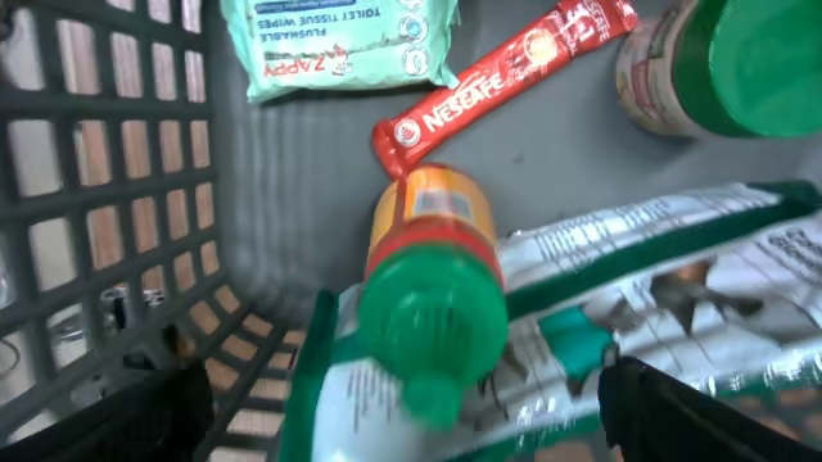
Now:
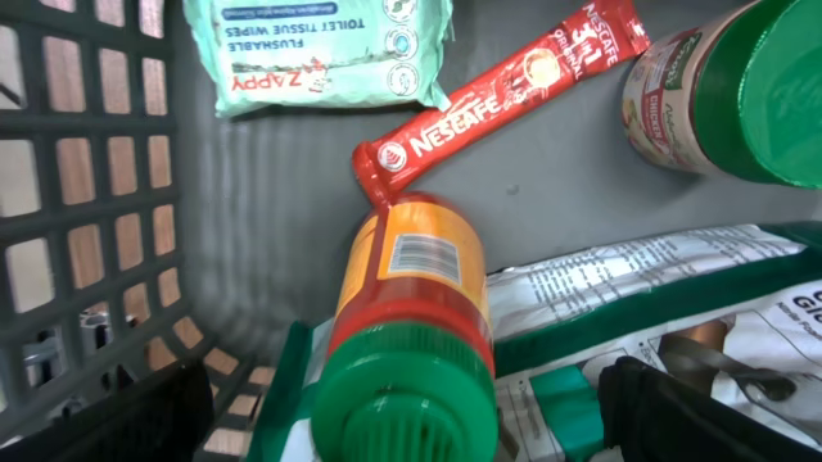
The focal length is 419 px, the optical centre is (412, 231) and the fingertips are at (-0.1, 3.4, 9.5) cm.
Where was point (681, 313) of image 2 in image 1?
[669, 256]
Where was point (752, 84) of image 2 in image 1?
[721, 47]
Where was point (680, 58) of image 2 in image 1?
[662, 30]
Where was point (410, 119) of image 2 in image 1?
[422, 98]
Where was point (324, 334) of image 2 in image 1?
[350, 295]
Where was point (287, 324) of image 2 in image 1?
[314, 292]
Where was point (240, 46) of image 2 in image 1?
[271, 37]
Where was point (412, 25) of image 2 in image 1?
[423, 11]
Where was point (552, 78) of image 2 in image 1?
[550, 56]
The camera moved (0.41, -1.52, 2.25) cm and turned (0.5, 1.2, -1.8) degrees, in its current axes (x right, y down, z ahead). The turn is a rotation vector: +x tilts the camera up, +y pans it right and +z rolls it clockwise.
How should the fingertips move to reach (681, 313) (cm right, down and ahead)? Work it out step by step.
Match in image 1: (669, 256)
Lens distortion: small
With the camera's turn undone = (669, 256) rotated by (-0.5, -1.2, 1.8) degrees = (656, 267)
Shift in y = 267 - 313 = -46 px
Pixels from centre = 267 - 231 = 36 px
Depth = (focal length × move down - pixels from centre × move ahead) / shift = (419 × (-1.52) - 36 × 2.25) / (-46) = (-636.88 - 81) / (-46) = -717.88 / (-46) = 15.6 cm
Right of the camera = (x - centre x) × depth / focal length = (681 - 412) × 15.6 / 419 = 10.0 cm
Down from the camera = (y - centre y) × depth / focal length = (313 - 231) × 15.6 / 419 = 3.1 cm
Offset = (right, down, depth) - fingertips = (10.0, 3.1, 15.6) - (-0.1, 3.4, 9.5) = (10.1, -0.3, 6.1) cm
Between the fingers? no
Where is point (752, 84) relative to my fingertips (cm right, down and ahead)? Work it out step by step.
Match in image 1: (721, 47)
Lens distortion: small
With the camera's turn undone = (721, 47) rotated by (-0.5, -1.2, 1.8) degrees = (712, 64)
Shift in x = 712 - 752 = -40 px
Pixels from centre = 712 - 412 = 300 px
Depth = (focal length × move right - pixels from centre × move ahead) / shift = (419 × 0.41 - 300 × 2.25) / (-40) = (171.79 - 675) / (-40) = -503.21 / (-40) = 12.6 cm
Right of the camera ≈ 10.4 cm
Down from the camera ≈ -4.5 cm
Offset = (right, down, depth) - fingertips = (10.4, -4.5, 12.6) - (-0.1, 3.4, 9.5) = (10.5, -7.9, 3.1) cm
Between the fingers? no
